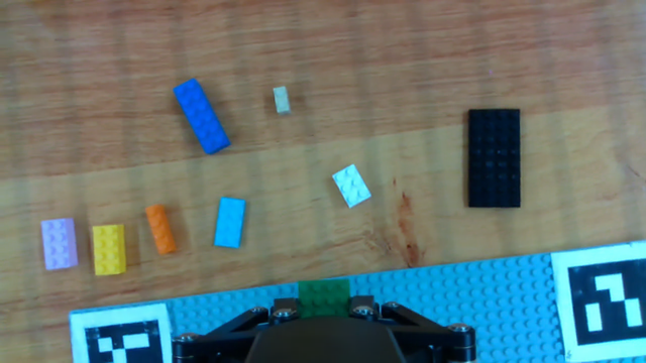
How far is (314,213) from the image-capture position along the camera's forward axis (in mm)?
294

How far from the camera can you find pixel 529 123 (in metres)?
0.291

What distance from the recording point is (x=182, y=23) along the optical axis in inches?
11.70

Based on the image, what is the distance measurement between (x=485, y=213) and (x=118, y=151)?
0.785 feet

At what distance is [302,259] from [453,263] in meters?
0.097

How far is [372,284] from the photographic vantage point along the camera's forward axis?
0.945ft

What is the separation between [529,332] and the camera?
285mm

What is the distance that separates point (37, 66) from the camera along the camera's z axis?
299 millimetres

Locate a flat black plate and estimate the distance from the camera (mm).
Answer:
[493,157], 286 mm

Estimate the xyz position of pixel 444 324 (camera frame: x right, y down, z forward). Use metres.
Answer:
(0.073, 0.085, 0.284)

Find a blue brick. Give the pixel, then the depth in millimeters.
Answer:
[203, 115], 286 millimeters

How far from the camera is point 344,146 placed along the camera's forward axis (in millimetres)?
294

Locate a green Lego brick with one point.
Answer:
[324,295]

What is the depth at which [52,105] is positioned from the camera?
0.298 metres

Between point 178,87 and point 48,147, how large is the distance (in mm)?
96

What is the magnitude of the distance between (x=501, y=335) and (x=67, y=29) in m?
0.341

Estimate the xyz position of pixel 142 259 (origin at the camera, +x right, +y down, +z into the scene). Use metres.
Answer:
(-0.119, 0.046, 0.295)
